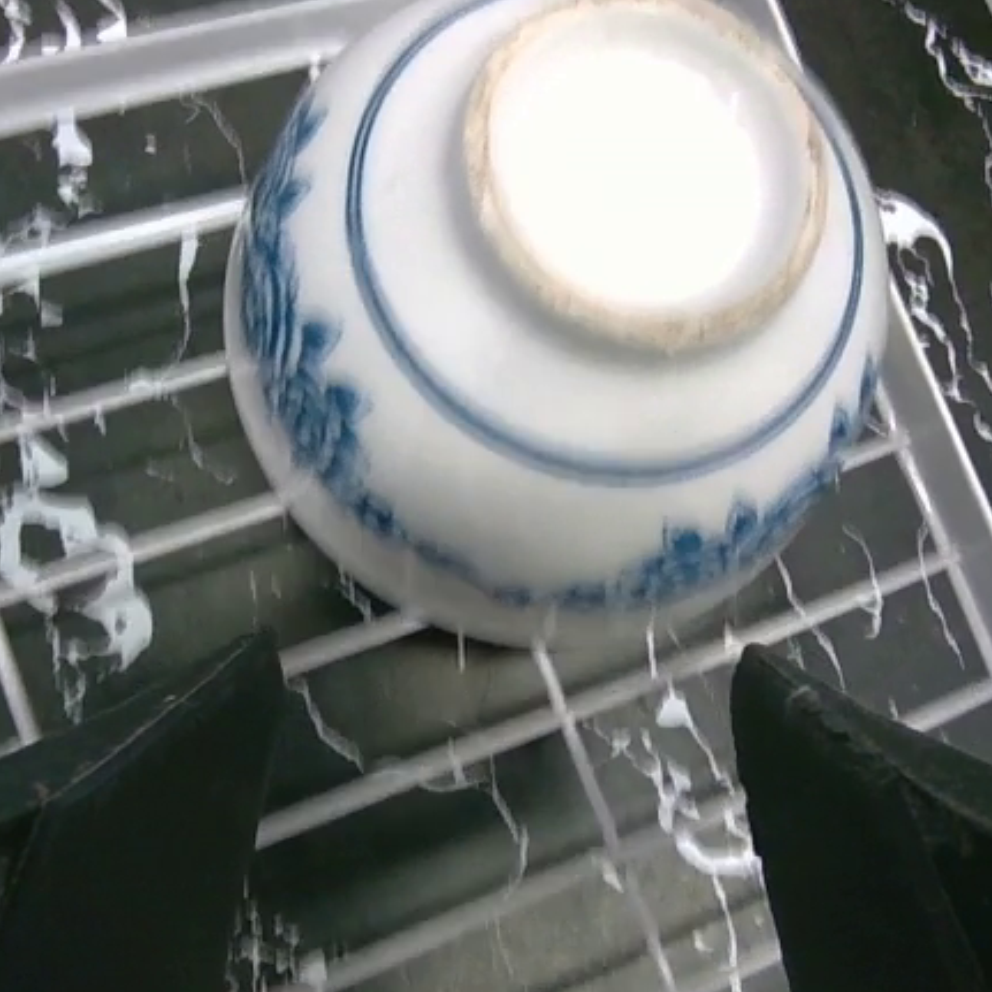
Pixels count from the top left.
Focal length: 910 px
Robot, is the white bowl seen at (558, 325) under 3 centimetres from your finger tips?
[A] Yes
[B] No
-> B
